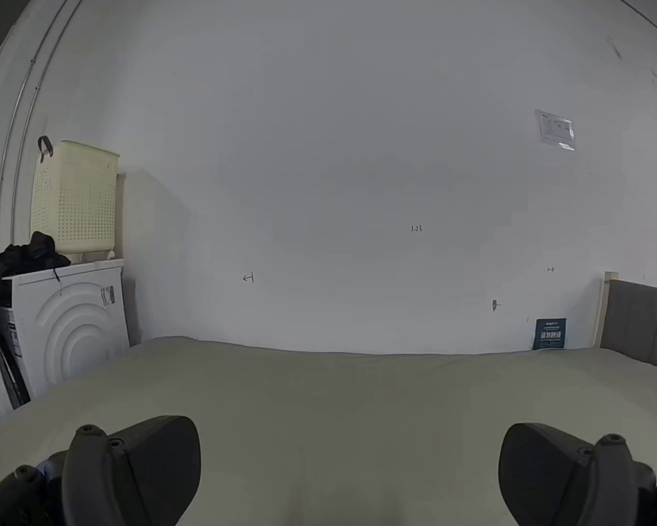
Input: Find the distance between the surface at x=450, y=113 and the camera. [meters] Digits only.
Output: 0.961
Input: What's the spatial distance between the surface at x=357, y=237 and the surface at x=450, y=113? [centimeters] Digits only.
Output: 63.1
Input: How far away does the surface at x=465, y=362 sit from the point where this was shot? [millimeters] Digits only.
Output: 851
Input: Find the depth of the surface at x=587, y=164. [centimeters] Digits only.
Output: 88.8
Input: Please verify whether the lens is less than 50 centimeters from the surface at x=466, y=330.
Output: Nope.
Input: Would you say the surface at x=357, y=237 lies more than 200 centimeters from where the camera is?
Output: Nope.
